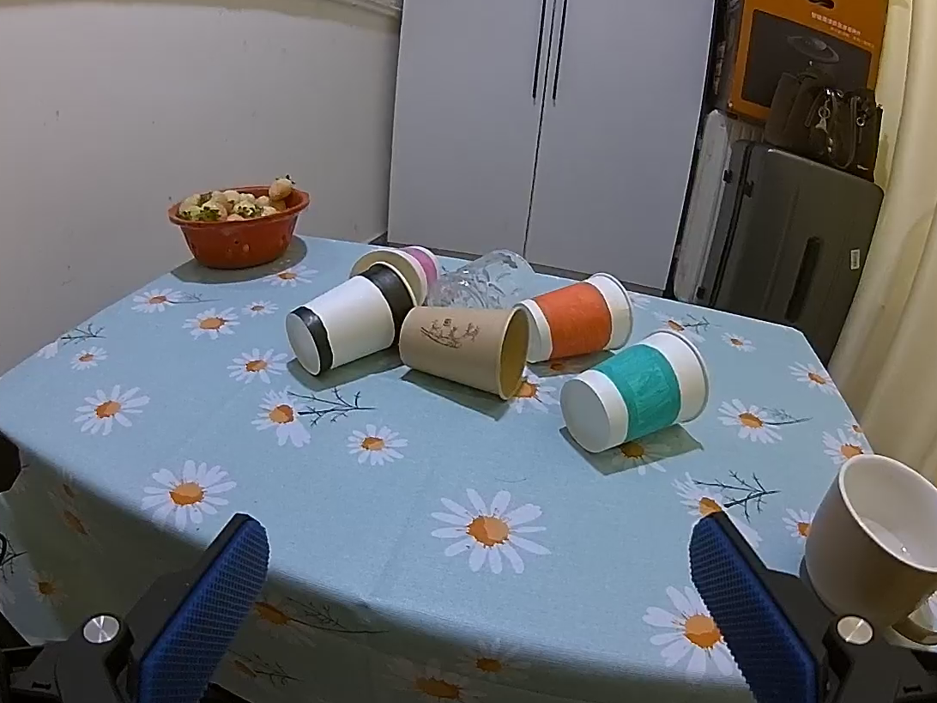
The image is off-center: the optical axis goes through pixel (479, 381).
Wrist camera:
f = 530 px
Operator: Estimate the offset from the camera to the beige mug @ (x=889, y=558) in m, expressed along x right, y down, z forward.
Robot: (0.209, 0.092, 0.193)
